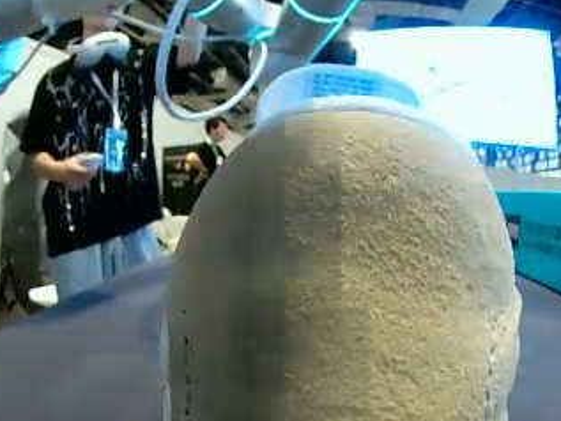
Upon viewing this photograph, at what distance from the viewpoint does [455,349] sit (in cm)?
6.3

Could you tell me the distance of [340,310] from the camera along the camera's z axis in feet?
0.216

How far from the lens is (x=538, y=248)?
457mm

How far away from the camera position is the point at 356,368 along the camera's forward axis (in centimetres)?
6.1

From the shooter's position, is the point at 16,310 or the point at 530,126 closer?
the point at 530,126

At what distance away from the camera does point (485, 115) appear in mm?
1542

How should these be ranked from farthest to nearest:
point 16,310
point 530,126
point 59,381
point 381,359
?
point 16,310, point 530,126, point 59,381, point 381,359

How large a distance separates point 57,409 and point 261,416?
0.180m

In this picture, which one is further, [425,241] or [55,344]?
[55,344]

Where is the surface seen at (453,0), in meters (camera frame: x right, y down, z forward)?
(2.268, -3.183, 4.362)

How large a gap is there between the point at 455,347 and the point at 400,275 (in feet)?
0.060

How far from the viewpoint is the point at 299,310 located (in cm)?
6.7

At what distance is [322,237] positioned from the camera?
7.2 cm

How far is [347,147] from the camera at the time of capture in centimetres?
7.6

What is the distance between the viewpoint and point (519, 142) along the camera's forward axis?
1442mm

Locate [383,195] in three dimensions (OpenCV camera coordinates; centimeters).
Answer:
(2.0, -0.3, 7.2)

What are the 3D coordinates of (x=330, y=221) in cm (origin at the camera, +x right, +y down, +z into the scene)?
(1.0, 0.2, 7.2)

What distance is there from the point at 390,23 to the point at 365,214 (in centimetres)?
614.1

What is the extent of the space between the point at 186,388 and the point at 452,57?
6.393ft

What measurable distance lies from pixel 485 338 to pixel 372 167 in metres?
0.043

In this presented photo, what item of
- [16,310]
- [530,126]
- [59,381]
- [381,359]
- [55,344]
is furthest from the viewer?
[16,310]

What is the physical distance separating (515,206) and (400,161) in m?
0.596
